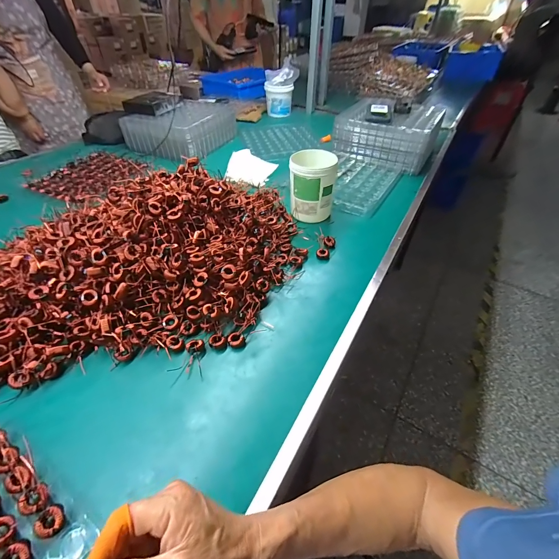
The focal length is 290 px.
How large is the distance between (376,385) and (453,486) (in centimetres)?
90.3

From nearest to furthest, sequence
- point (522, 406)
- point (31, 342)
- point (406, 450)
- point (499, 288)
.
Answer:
point (31, 342) → point (406, 450) → point (522, 406) → point (499, 288)

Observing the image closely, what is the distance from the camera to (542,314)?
55.08 inches

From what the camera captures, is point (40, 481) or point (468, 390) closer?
point (40, 481)

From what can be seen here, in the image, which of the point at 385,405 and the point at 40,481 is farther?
the point at 385,405

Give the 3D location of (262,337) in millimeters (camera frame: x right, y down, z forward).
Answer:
(-29, 96, 483)

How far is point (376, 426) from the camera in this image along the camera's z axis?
1053mm

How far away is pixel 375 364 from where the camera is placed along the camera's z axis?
1.21 meters

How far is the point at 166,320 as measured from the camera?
1.553 ft

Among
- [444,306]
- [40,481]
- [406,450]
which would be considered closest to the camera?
[40,481]

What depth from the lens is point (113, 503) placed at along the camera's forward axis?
31.8cm

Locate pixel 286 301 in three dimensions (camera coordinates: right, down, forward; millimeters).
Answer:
(13, 41, 535)

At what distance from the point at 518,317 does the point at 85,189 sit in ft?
5.97

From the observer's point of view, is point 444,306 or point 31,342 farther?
point 444,306

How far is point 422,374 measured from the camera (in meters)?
1.19

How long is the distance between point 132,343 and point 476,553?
447 millimetres

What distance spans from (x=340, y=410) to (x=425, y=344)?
499 millimetres

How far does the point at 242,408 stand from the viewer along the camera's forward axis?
15.60 inches

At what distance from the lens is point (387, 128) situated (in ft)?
2.73

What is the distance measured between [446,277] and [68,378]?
5.187ft

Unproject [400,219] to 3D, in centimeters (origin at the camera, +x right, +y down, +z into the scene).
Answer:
(29.1, -14.3, 70.2)

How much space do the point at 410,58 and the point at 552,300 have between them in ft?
4.67

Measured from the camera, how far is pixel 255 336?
0.49 metres
